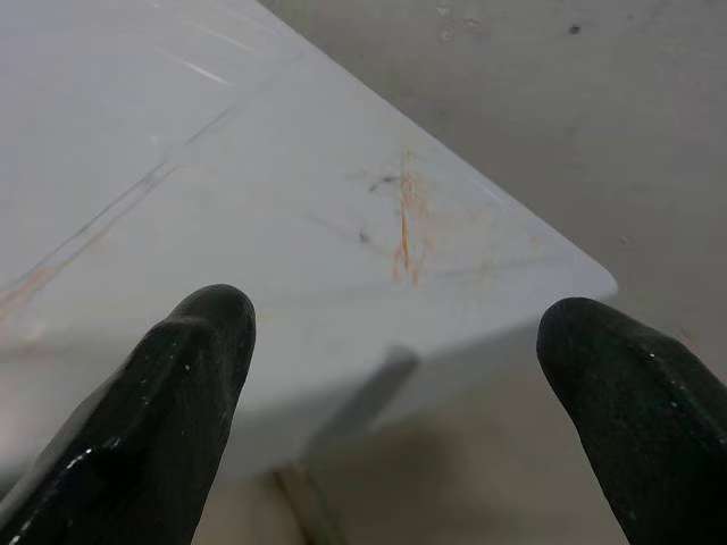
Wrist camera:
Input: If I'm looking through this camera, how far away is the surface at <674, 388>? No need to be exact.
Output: Roughly 7 cm
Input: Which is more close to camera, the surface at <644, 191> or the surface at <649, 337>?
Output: The surface at <649, 337>
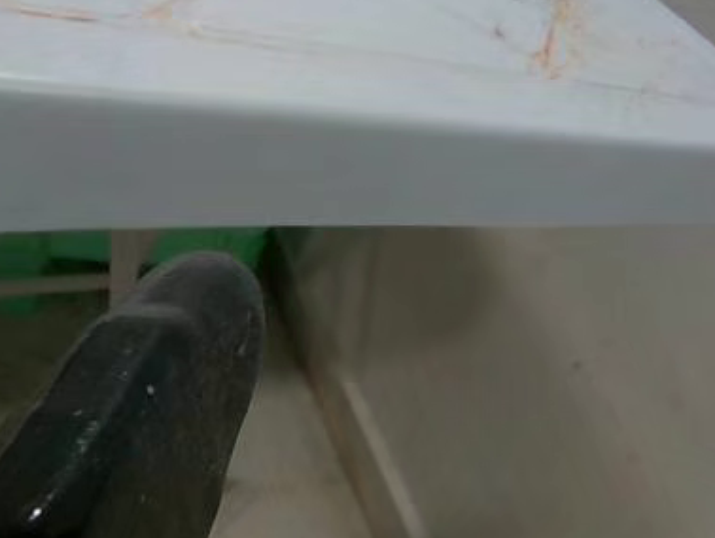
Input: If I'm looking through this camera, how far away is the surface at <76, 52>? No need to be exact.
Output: Roughly 19 cm
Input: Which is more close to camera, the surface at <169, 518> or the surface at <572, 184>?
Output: The surface at <169, 518>
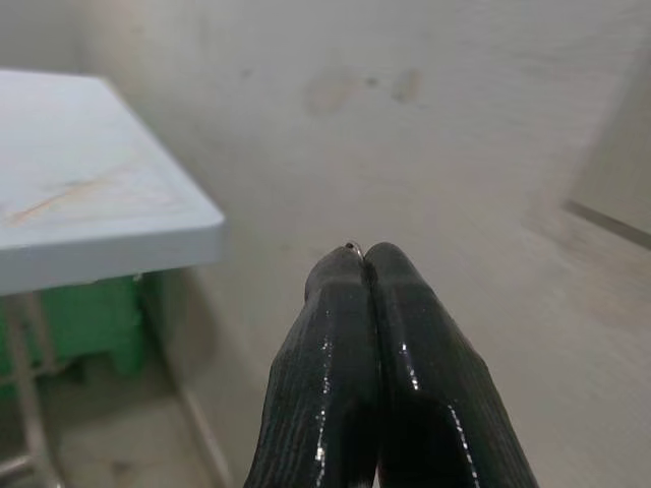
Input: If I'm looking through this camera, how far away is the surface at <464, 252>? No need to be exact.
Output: Roughly 28 cm
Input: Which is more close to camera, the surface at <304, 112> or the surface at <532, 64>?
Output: The surface at <532, 64>
